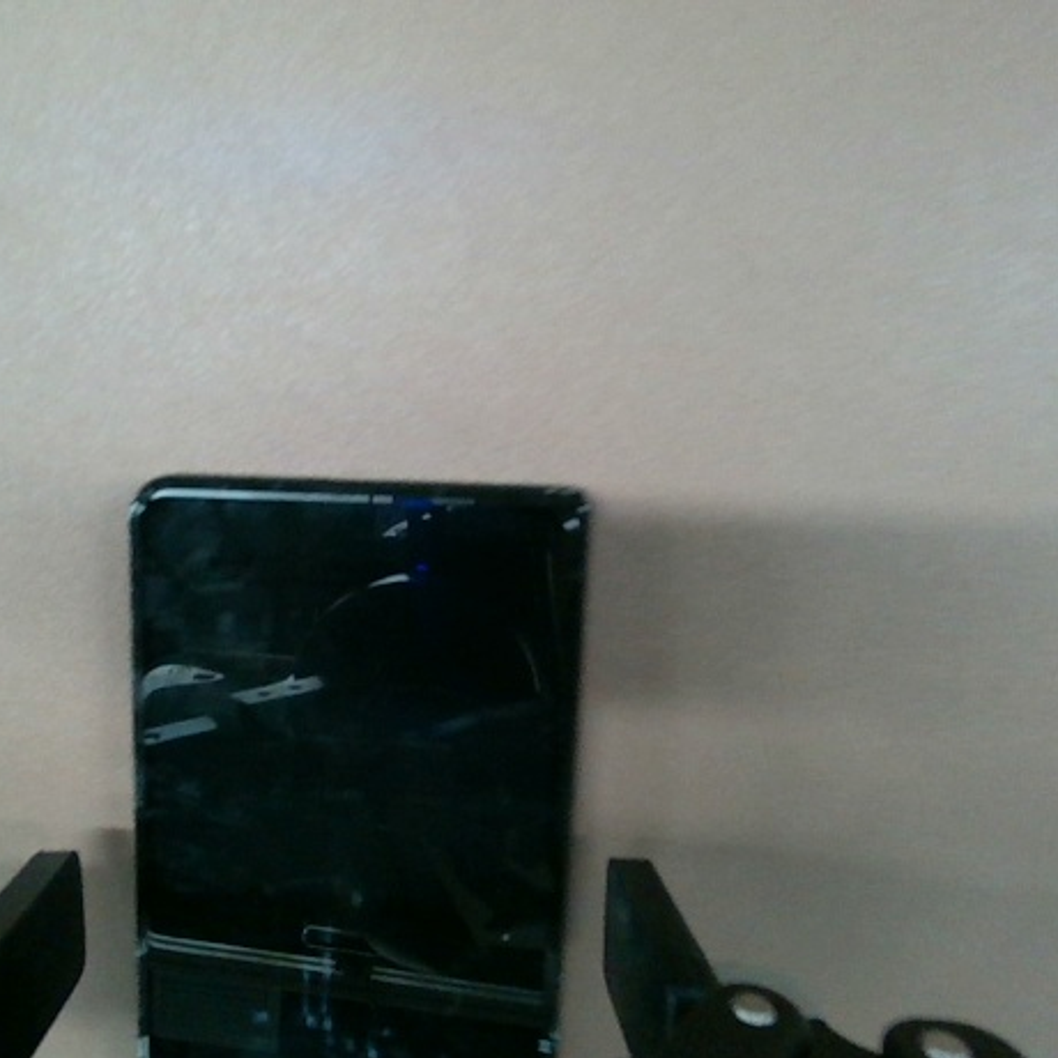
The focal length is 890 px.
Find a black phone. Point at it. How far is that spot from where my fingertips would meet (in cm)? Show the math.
Where the fingertips would meet: at (351, 879), depth ≈ 16.4 cm
Black phone: at (355, 649), depth ≈ 14.0 cm
Ahead = object depth - fingertip depth = 14.0 - 16.4 = -2.4 cm
Right of the fingertips ≈ 0.2 cm
Down from the fingertips ≈ -4.5 cm
Total distance = √(ahead² + right² + down²) = √((-2.4)² + 0.2² + (-4.5)²) = 5.1 cm
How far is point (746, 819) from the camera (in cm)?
15.0
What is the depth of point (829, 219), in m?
0.135
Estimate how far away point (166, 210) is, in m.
0.138
